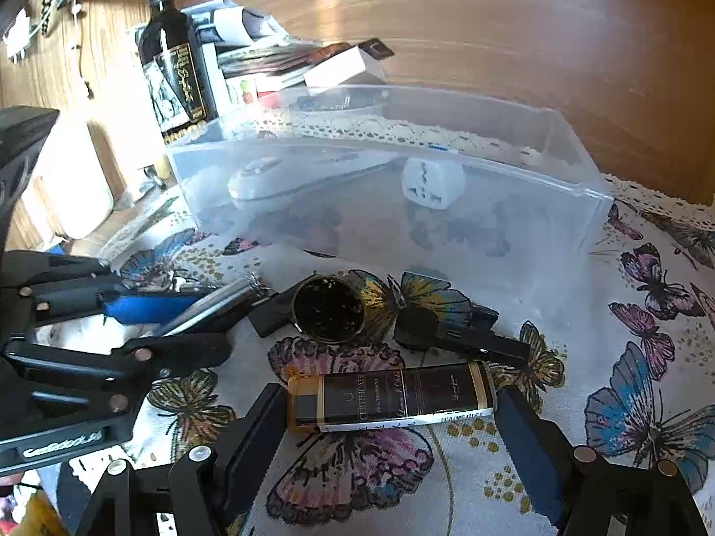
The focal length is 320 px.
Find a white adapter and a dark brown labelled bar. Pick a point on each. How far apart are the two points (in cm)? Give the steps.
White adapter: pixel (432, 183), depth ~ 12.4 cm
Dark brown labelled bar: pixel (394, 396), depth ~ 11.1 cm
Offset in the image plane ~ 8.5 cm
Depth offset = 12.4 - 11.1 = 1.3 cm
Total distance = sqrt(offset in the image plane**2 + depth offset**2) = sqrt(8.5**2 + 1.3**2) = 8.6 cm
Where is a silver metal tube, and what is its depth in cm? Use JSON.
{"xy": [222, 298], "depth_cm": 15.0}
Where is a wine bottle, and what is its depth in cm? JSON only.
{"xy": [176, 82], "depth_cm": 20.1}
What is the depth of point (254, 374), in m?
0.132
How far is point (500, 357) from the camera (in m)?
0.130
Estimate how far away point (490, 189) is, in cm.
11.6
